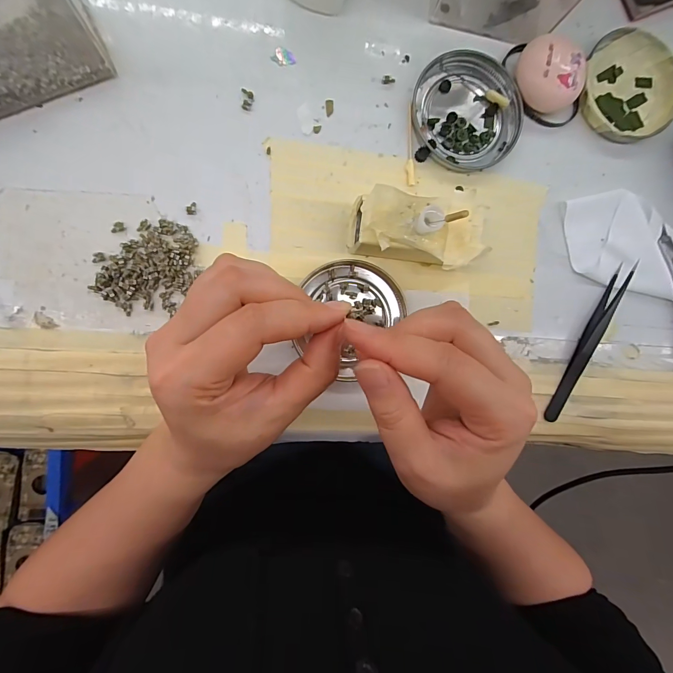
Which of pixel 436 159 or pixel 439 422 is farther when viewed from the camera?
pixel 436 159

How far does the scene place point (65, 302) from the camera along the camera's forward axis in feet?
0.759

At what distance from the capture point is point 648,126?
27.4cm

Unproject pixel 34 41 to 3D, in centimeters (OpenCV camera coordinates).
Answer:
(-17.9, -17.5, 22.0)

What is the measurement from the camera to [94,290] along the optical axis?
0.230m

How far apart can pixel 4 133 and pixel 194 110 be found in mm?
112

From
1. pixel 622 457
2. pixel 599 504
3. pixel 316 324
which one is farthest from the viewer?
pixel 599 504

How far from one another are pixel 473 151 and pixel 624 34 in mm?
149

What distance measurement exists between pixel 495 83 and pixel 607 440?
281 mm

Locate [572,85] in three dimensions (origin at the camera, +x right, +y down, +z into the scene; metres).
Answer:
(0.162, -0.171, 0.247)

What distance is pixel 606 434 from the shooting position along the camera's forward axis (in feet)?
0.906

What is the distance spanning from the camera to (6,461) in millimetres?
473

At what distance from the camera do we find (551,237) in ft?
0.885

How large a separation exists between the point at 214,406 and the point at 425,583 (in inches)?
6.76

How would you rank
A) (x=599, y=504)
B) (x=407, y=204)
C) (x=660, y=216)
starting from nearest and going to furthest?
(x=407, y=204) → (x=660, y=216) → (x=599, y=504)

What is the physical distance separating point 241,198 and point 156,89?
0.086 metres

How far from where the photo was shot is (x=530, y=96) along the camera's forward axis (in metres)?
0.253

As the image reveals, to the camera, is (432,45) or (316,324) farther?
(432,45)

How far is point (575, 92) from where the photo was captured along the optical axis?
0.253 meters

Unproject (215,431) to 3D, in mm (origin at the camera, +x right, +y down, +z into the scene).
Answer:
(-54, 42, 161)

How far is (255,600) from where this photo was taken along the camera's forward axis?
0.610 ft

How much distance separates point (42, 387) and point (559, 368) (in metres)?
0.350

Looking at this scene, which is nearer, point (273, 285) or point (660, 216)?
point (273, 285)
